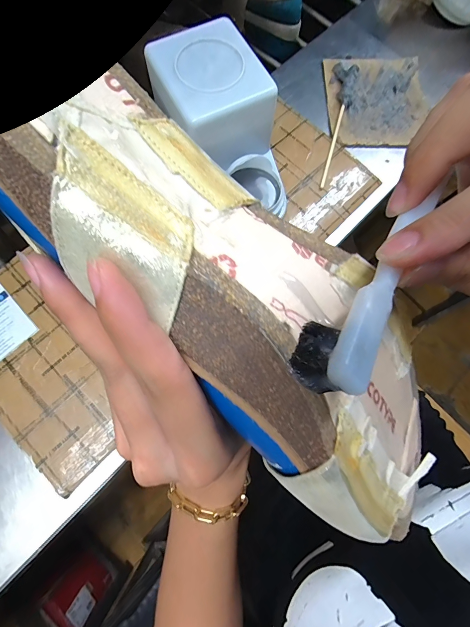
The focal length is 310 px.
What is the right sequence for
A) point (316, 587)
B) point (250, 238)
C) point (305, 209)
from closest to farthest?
point (250, 238) → point (316, 587) → point (305, 209)

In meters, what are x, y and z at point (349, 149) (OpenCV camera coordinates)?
(0.150, -0.214, 0.402)

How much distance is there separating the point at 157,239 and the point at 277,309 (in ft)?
0.151

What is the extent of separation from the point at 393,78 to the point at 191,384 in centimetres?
53.3

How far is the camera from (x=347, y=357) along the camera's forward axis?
88 millimetres

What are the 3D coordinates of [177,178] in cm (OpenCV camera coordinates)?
(-2.0, -4.7, 10.8)

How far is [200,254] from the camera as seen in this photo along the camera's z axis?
104mm

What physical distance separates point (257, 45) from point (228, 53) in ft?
0.951

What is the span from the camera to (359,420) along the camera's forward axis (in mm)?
109

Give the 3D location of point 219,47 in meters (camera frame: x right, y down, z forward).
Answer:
(-0.015, -0.257, 0.296)

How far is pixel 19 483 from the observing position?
300 millimetres

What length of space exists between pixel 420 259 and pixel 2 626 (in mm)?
870

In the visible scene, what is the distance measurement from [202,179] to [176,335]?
0.190 feet

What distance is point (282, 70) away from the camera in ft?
1.440

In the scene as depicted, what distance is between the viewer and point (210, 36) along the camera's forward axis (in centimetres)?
29.9

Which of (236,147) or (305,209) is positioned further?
(305,209)

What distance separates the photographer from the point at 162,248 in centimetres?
9.8

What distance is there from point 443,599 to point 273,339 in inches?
6.35

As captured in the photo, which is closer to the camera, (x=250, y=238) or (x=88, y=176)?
(x=88, y=176)

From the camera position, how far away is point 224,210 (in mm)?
113

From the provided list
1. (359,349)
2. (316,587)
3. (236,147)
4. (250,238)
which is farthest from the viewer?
(236,147)

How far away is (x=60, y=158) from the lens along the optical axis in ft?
0.294

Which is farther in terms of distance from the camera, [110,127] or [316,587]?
[316,587]
